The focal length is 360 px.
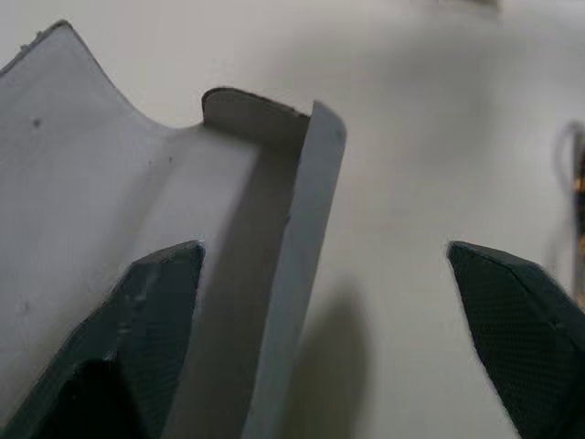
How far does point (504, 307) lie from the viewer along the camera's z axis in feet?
0.249

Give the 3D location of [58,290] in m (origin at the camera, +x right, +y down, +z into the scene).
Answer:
(-0.069, 0.020, 0.105)

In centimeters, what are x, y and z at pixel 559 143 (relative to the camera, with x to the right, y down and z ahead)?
(12.9, -3.8, 17.1)

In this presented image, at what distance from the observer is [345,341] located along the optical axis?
0.356 feet

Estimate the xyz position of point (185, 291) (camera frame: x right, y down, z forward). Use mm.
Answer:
(-25, 17, 85)

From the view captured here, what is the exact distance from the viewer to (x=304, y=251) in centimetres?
10.1

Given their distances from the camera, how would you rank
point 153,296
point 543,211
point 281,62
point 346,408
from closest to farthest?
point 153,296, point 346,408, point 543,211, point 281,62

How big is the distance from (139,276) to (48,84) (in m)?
0.086

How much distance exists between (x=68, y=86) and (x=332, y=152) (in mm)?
93

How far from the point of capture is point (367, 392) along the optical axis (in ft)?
0.333

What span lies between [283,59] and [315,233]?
119 millimetres

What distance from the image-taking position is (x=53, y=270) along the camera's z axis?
10.8cm

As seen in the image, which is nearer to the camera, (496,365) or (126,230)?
(496,365)

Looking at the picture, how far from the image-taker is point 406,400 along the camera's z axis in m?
0.100

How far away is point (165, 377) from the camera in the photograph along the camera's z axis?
0.072m

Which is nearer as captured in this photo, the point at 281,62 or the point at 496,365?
the point at 496,365

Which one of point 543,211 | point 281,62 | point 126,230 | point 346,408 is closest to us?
point 346,408

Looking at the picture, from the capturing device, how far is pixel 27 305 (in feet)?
0.332

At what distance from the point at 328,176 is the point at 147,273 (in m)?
0.061

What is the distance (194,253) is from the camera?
0.095 meters

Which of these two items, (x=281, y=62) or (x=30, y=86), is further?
(x=281, y=62)

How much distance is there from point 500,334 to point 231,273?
0.074 meters
